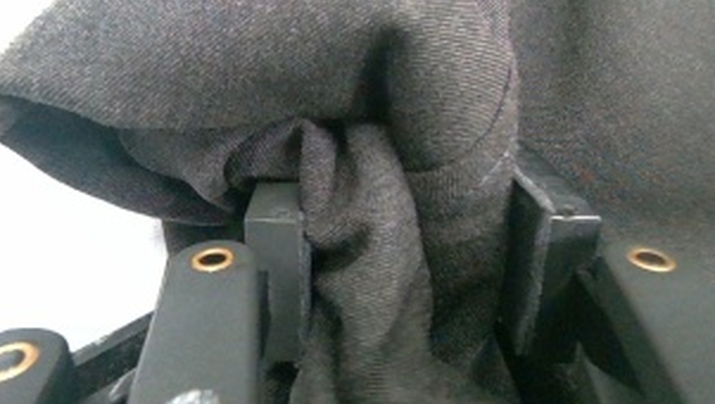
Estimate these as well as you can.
> How far away from the viewer does the surface at (421, 72) sit?
The depth is 74 mm.
> Which of the cloth at (400, 231) and the surface at (561, 91) is at the front, depth-wise?
Closer: the cloth at (400, 231)
> Please tell me the depth of the surface at (587, 362) as seen from the camera.
Approximately 75 mm.
> I'd like the distance from the camera to the surface at (167, 117).
It's roughly 73 mm from the lens.
